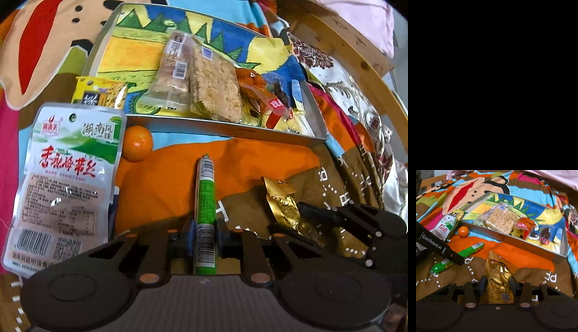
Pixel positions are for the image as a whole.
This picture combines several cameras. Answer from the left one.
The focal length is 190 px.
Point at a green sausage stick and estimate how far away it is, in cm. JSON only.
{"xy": [205, 217], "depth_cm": 14.9}
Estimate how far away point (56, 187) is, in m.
0.117
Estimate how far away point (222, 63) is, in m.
0.213
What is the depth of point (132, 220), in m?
0.145
